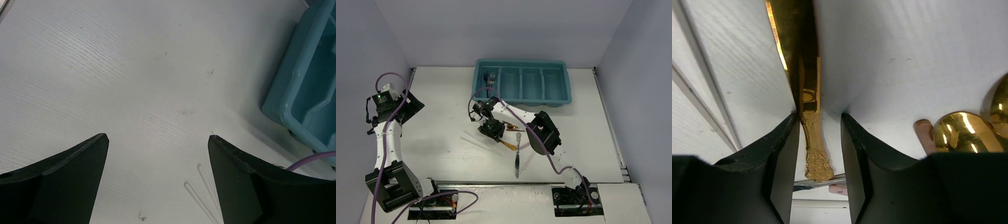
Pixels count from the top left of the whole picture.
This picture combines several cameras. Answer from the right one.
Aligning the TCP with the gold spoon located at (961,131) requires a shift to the right.
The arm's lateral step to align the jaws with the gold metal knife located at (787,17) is 0.5in left.
